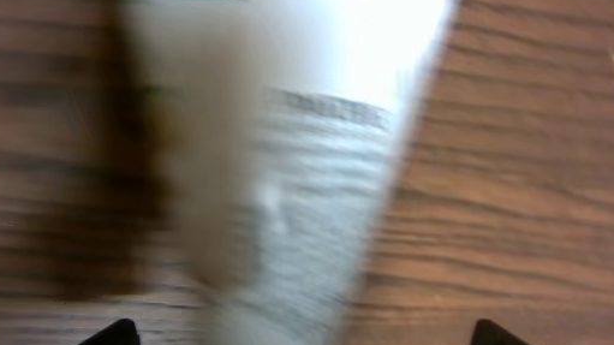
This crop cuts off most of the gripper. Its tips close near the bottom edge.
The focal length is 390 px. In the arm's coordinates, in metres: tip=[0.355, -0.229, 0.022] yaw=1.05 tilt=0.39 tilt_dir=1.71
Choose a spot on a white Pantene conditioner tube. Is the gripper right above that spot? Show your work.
White Pantene conditioner tube: pixel (287, 69)
Where the gripper would land: (265, 290)
Error right in the image ≈ 0.006 m
Error up in the image ≈ 0.067 m
Image right, in the arm's axes = (cos(yaw), sin(yaw)) = (cos(1.05), sin(1.05)) = (0.498, 0.867)
Image up, in the arm's axes = (-sin(yaw), cos(yaw)) = (-0.867, 0.498)
Move = error right × image right + error up × image up = 0.006 × (0.498, 0.867) + 0.067 × (-0.867, 0.498) = (-0.055, 0.039) m
Target = tip + move = (0.355, -0.229) + (-0.055, 0.039) = (0.300, -0.190) m
Length of the move = √((-0.055)² + 0.039²) = 0.067 m
Lined up (within 0.02 m)? 0.067 ≥ 0.02, so no
